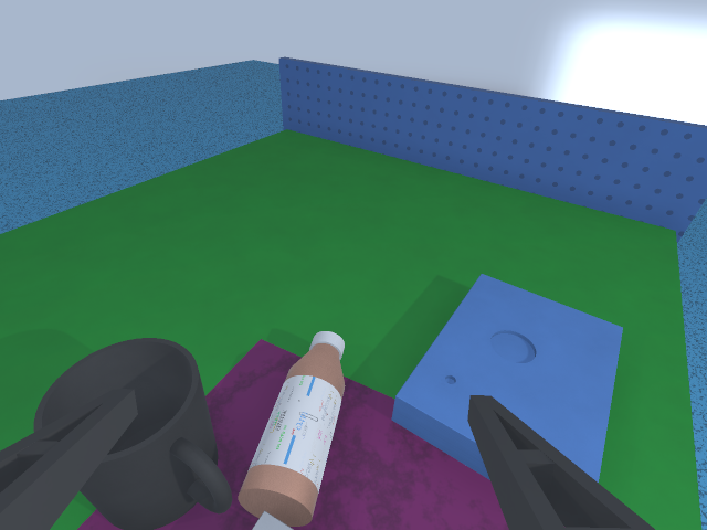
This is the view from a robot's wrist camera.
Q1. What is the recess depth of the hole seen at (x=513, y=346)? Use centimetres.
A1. 0.4 cm

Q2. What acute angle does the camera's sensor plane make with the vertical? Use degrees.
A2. 36°

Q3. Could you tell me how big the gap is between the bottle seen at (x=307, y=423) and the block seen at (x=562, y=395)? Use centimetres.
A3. 4.2 cm

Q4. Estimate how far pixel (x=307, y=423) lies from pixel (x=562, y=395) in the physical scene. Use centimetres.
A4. 20.5 cm

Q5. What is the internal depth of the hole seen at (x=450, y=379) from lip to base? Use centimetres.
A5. 0.4 cm

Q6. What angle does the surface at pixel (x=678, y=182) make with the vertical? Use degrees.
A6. 0°

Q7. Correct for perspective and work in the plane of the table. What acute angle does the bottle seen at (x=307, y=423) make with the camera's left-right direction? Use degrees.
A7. 79°

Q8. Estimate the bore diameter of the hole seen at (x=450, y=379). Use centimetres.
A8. 0.9 cm

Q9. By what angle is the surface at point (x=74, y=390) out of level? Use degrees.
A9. 89°

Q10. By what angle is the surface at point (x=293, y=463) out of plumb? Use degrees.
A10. 72°

